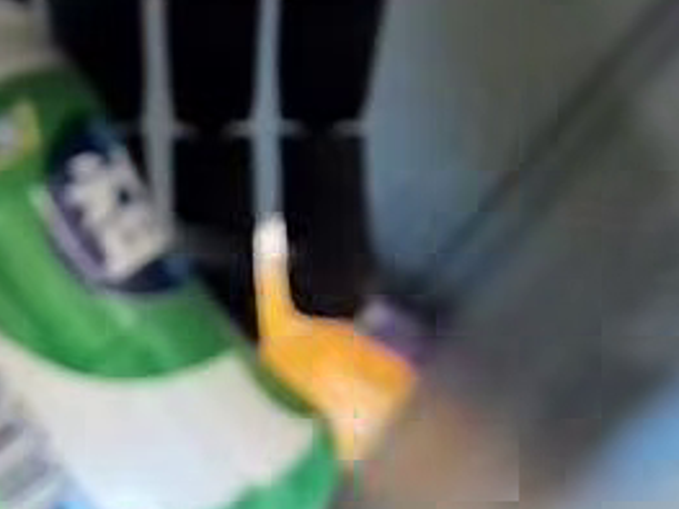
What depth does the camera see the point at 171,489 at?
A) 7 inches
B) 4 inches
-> B
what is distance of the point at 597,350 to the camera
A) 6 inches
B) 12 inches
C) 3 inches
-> A
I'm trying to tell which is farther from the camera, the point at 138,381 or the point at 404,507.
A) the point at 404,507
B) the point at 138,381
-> A
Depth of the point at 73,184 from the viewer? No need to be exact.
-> 4 inches
